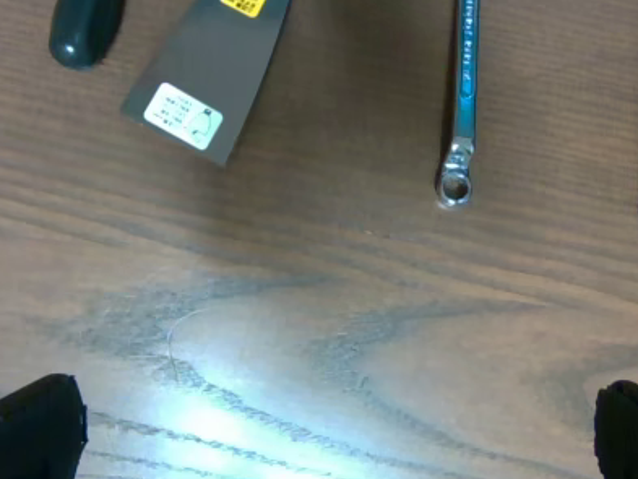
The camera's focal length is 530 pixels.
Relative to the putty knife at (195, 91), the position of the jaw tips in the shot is lower.
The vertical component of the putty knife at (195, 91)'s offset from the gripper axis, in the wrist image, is 0.9 in up.
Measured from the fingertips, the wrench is 6.4 in away.
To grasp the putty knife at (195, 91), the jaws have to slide left.
